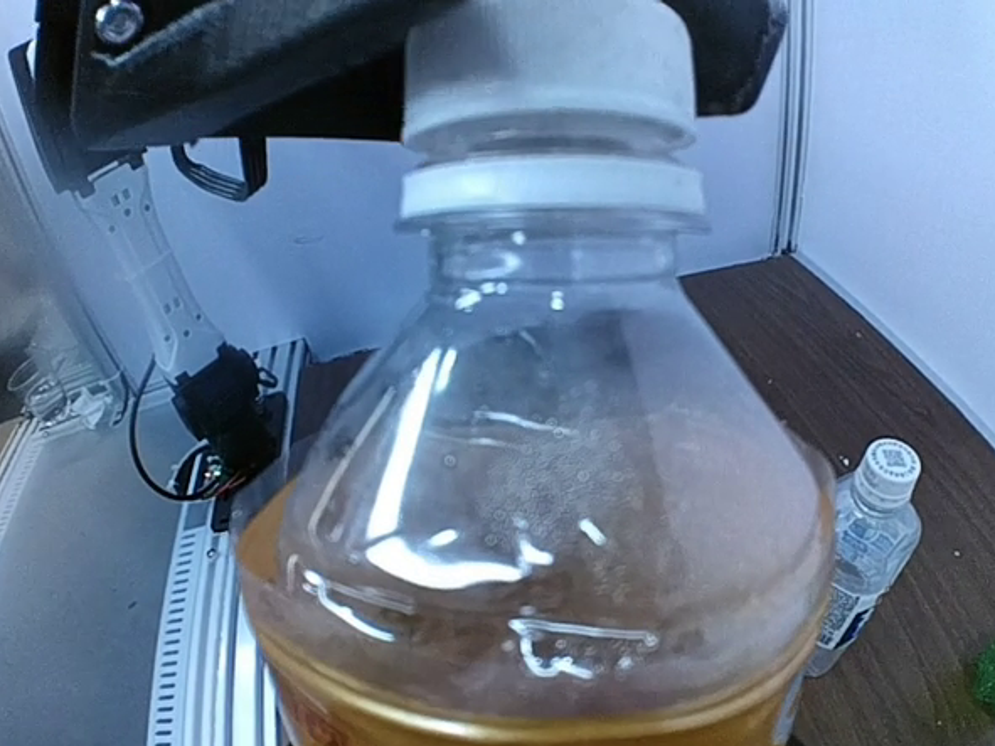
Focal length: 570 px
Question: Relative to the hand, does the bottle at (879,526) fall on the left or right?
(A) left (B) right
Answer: B

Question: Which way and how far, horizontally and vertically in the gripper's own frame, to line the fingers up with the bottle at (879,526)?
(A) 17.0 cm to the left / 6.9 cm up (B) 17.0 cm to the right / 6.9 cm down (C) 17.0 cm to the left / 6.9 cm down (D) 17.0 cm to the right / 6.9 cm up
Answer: B

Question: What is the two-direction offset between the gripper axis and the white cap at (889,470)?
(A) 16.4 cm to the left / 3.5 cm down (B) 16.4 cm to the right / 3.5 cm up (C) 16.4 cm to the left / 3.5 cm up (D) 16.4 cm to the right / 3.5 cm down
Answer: D

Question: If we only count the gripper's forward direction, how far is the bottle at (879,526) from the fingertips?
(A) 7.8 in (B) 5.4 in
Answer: B

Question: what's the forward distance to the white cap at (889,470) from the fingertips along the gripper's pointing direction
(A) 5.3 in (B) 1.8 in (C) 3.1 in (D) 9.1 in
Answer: A

